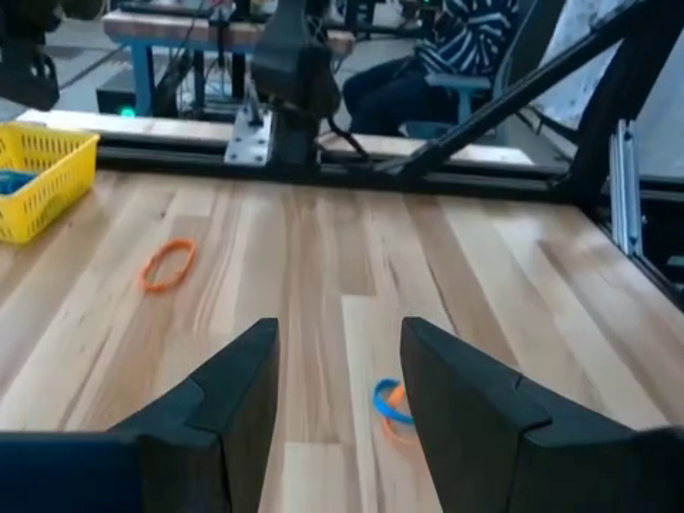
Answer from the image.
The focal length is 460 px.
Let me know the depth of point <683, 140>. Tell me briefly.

The camera is 248.4cm from point <683, 140>.

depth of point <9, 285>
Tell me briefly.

About 35.0cm.

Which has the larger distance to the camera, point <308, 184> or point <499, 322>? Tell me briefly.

It's point <308, 184>.

